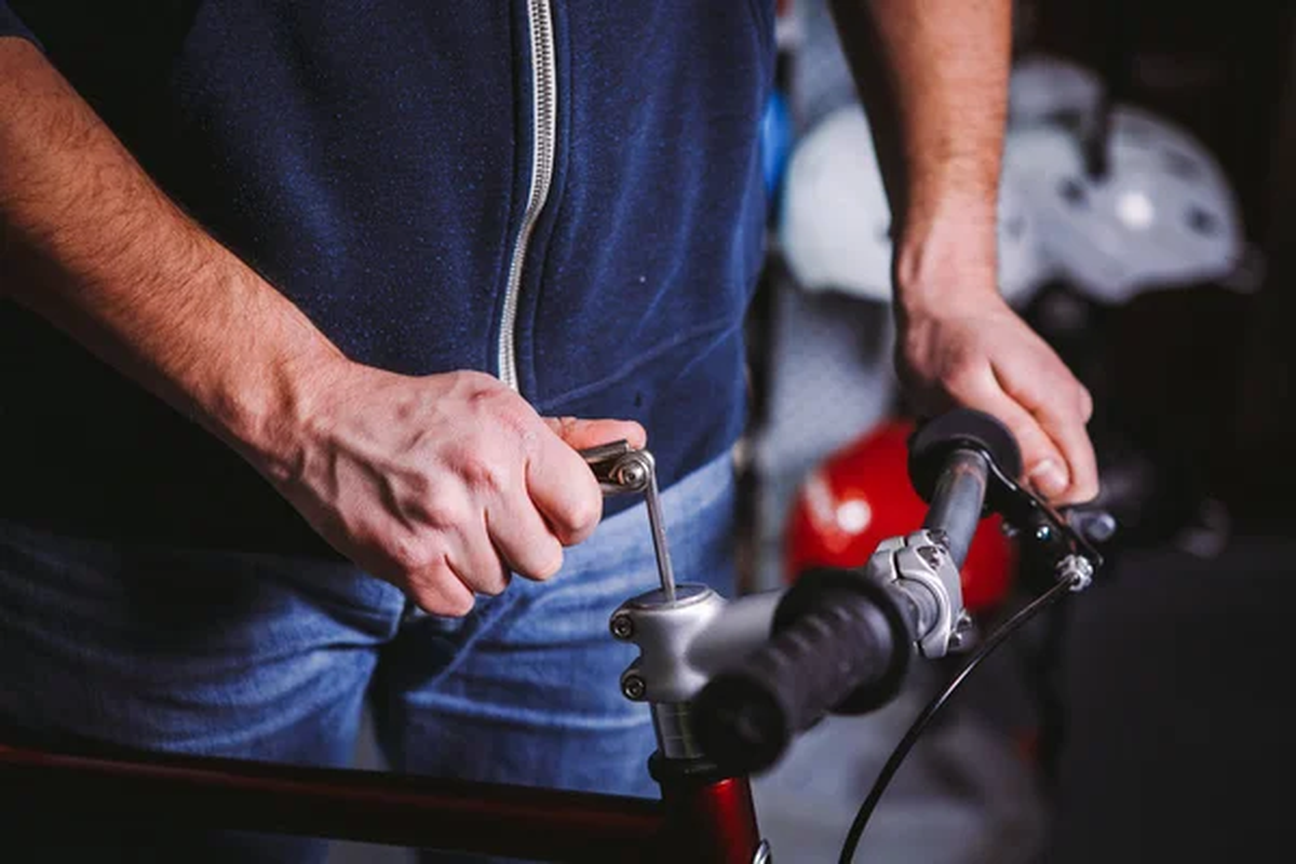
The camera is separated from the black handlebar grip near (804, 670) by 67.3 cm.
